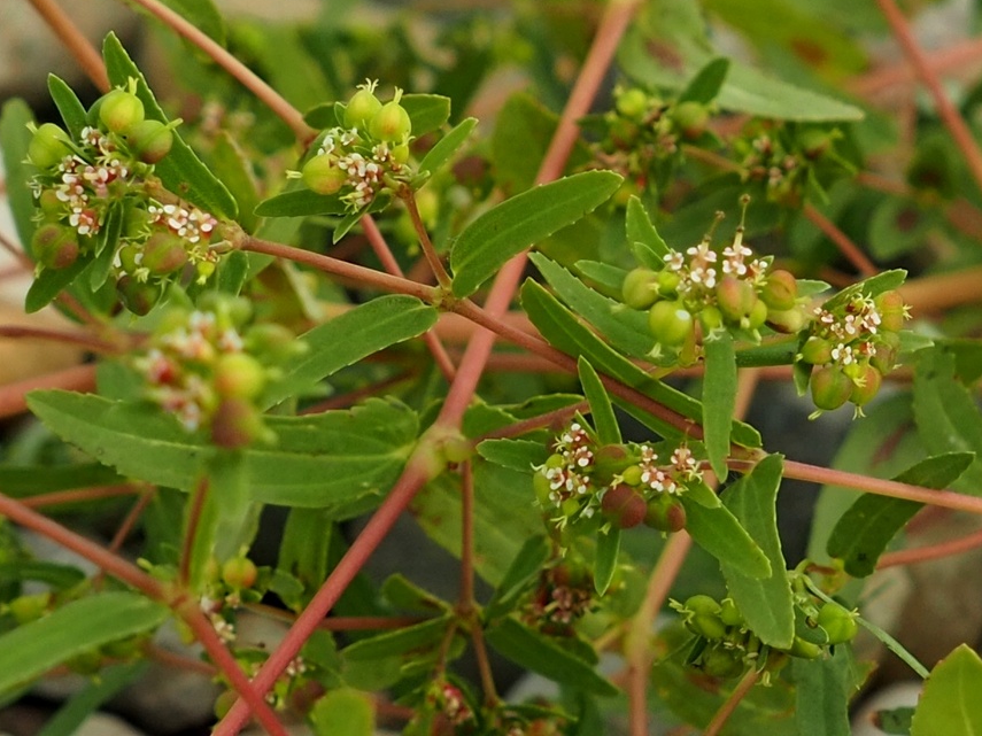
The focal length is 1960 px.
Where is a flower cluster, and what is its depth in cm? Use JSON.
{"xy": [713, 295], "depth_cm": 10.4}
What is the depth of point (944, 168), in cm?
16.3
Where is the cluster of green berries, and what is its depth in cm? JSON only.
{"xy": [118, 199], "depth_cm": 10.8}
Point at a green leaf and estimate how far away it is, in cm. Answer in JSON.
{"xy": [269, 467], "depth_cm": 11.1}
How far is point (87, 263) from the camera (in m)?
0.111
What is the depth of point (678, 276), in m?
0.104
